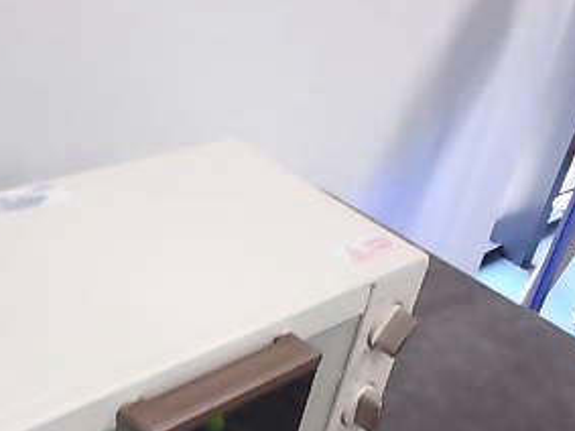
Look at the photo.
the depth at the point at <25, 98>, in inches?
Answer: 32.1 in
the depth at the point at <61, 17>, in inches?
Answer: 31.6 in
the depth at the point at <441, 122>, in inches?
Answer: 56.5 in
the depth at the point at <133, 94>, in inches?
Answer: 36.1 in
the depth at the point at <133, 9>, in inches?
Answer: 33.9 in
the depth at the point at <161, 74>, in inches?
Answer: 36.7 in
